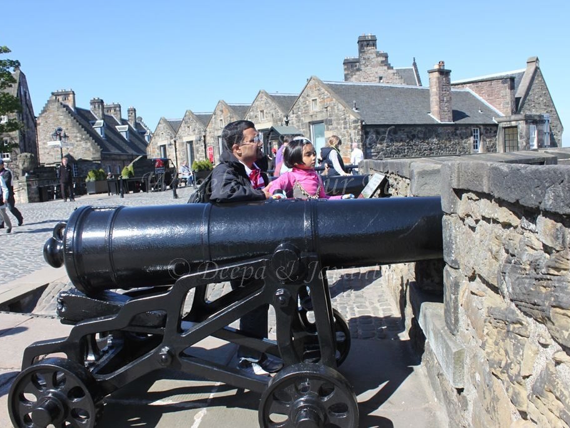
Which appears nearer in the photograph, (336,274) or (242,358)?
(242,358)

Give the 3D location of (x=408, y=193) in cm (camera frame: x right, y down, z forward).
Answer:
(105, -17, 469)

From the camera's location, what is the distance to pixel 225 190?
10.1ft

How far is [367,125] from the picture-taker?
27362 millimetres

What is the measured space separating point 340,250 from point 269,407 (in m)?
0.87

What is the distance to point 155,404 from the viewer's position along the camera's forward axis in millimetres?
3365

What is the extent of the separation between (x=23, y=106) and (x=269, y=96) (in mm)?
22489

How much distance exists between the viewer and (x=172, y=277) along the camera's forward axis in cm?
305

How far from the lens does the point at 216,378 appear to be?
9.66 ft

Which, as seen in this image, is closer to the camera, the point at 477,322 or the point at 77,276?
the point at 477,322

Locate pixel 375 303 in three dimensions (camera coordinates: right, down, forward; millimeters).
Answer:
(910, 897, 5532)

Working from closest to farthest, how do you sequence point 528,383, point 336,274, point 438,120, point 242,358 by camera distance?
point 528,383
point 242,358
point 336,274
point 438,120

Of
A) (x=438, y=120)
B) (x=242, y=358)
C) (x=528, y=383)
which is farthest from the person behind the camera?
(x=438, y=120)

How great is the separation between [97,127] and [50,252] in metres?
48.5

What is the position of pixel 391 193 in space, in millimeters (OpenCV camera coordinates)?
(1178, -220, 6071)

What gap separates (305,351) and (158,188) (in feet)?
85.4

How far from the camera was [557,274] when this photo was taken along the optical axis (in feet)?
5.42

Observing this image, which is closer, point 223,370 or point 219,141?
point 223,370

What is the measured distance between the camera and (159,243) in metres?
2.96

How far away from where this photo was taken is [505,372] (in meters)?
2.09

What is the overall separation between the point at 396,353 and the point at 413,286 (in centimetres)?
52

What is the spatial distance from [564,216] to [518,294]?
18.4 inches

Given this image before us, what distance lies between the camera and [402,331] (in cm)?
455
